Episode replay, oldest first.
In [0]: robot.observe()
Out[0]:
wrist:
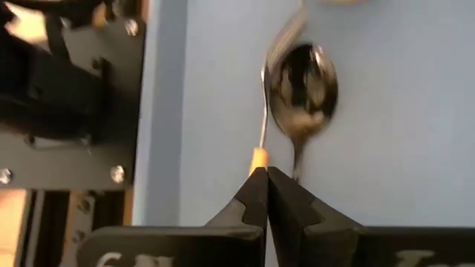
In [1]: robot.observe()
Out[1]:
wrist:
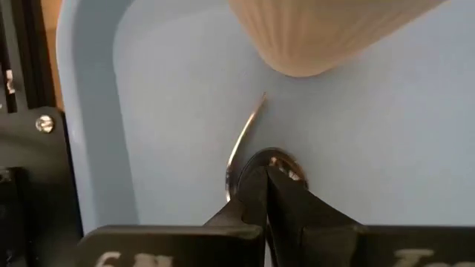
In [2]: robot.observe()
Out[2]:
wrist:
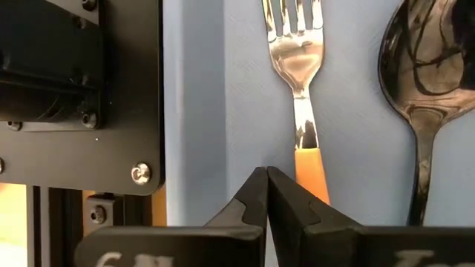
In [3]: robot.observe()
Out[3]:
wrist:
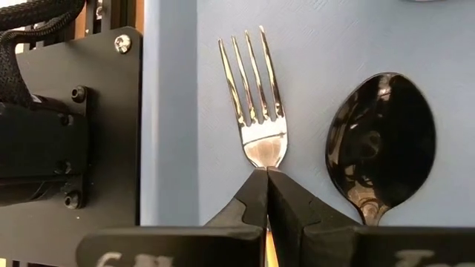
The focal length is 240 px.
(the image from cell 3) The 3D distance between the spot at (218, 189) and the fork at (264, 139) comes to 3.4 centimetres.
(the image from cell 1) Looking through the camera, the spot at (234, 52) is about 13.3 centimetres away.
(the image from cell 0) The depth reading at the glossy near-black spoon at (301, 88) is 14.1 centimetres.
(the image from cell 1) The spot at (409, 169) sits 12.0 centimetres from the camera.
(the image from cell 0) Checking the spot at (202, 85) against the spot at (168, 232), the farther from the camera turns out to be the spot at (202, 85).
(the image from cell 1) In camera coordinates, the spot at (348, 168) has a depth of 12.3 centimetres.
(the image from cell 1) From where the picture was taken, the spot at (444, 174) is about 11.8 centimetres away.
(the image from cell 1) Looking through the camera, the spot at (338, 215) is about 6.3 centimetres away.
